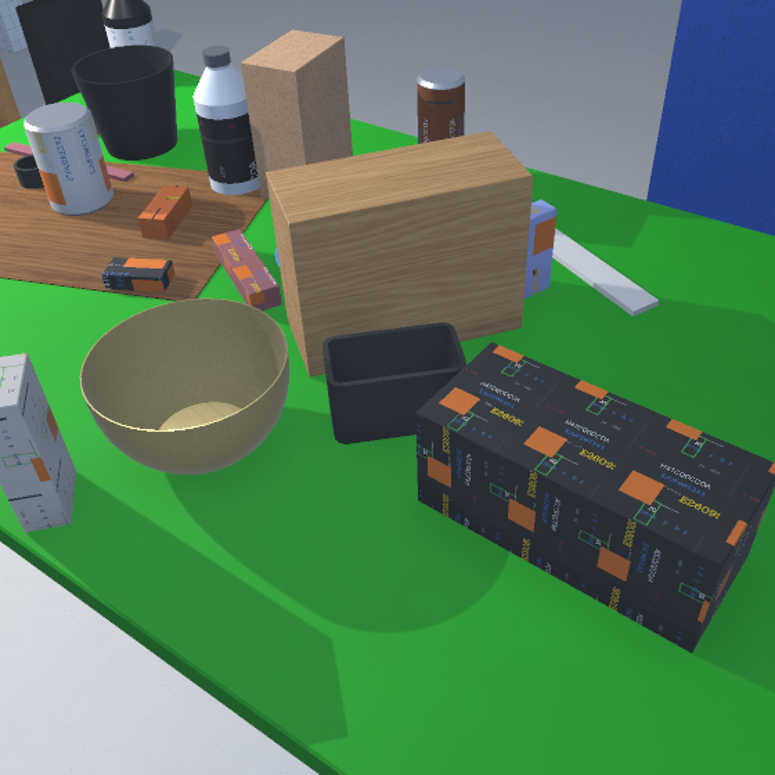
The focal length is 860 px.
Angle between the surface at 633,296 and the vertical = 90 degrees
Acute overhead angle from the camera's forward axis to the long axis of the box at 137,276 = 79 degrees
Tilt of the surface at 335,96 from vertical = 0 degrees
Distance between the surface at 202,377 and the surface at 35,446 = 0.182 m
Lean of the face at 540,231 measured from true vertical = 0 degrees
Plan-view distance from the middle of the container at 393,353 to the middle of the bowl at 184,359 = 0.164 m
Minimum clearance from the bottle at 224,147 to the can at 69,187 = 0.116 m
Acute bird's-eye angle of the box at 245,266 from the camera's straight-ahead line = 24 degrees
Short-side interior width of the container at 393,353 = 0.055 m
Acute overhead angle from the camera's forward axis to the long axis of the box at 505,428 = 50 degrees
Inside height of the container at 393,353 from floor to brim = 0.060 m
